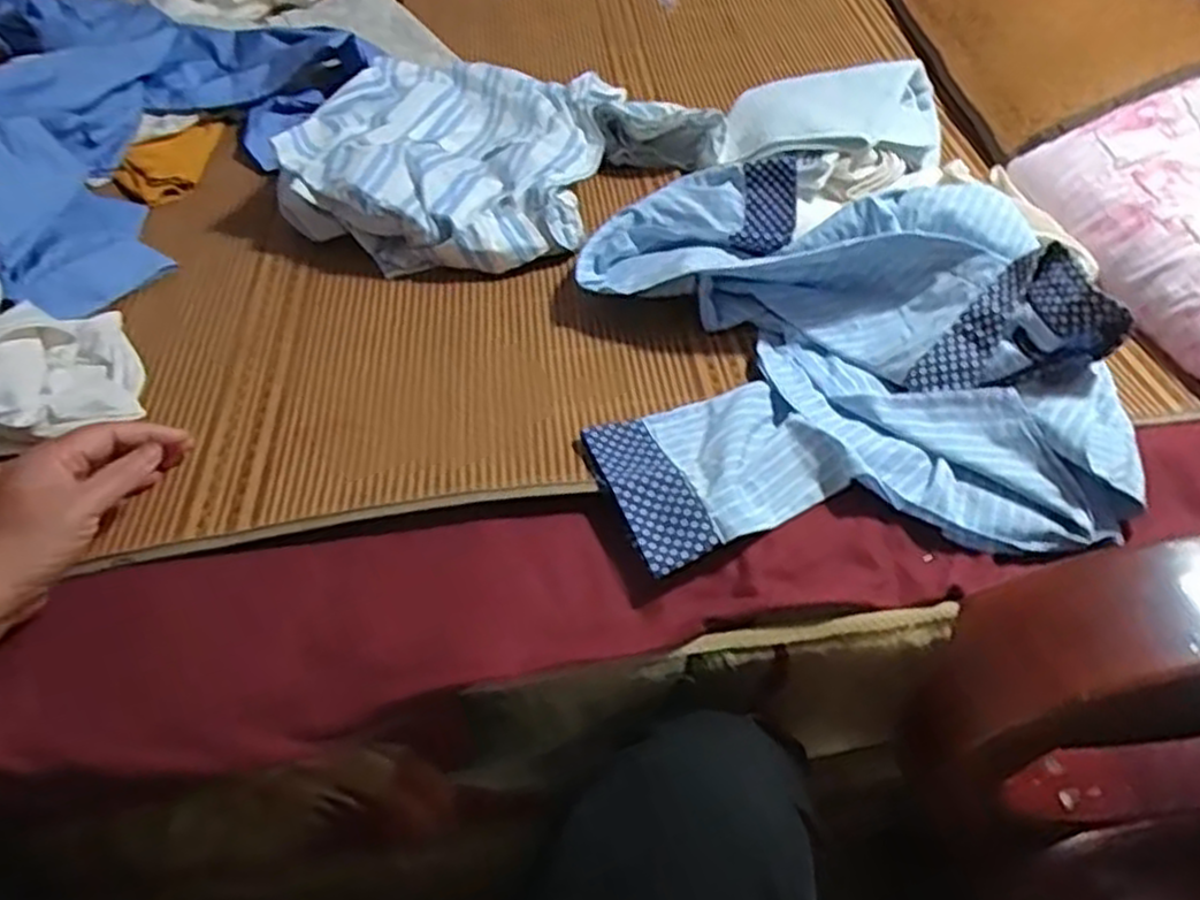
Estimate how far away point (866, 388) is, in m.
0.61
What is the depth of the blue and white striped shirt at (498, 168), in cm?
86.3
